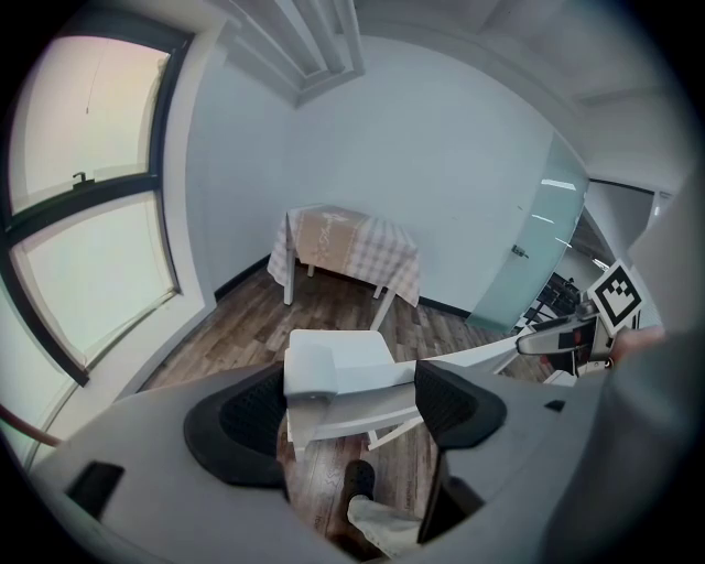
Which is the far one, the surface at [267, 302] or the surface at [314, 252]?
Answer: surface at [267, 302]
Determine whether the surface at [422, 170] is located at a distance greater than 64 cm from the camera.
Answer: yes
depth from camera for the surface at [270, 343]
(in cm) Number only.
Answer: 96.2
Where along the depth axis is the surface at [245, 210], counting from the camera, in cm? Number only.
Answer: 107.4
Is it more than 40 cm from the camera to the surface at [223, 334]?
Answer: yes
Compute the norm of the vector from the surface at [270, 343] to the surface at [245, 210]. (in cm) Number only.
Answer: 98.4
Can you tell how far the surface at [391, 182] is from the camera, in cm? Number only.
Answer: 128.8
